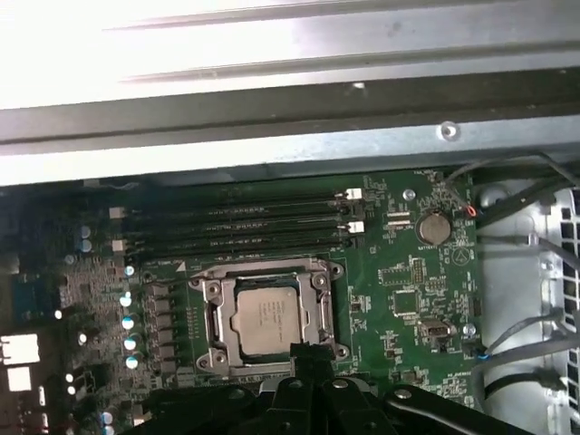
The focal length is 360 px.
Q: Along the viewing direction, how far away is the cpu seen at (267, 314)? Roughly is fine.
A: Looks like 24 cm.
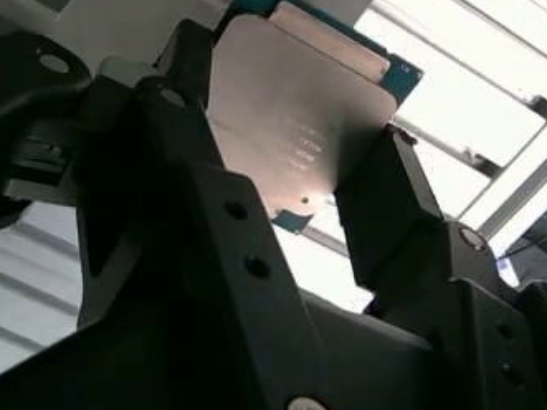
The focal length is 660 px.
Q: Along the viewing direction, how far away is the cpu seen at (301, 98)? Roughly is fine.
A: Looks like 14 cm.
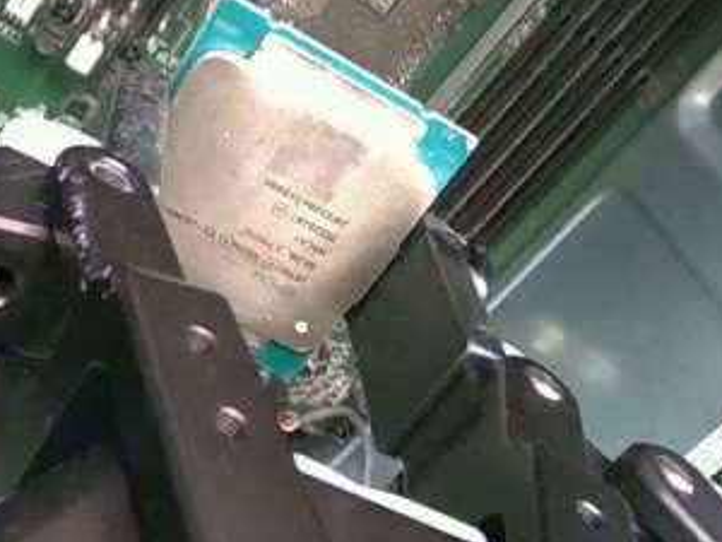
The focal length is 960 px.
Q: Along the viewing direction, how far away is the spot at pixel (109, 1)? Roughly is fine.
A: Looks like 25 cm.
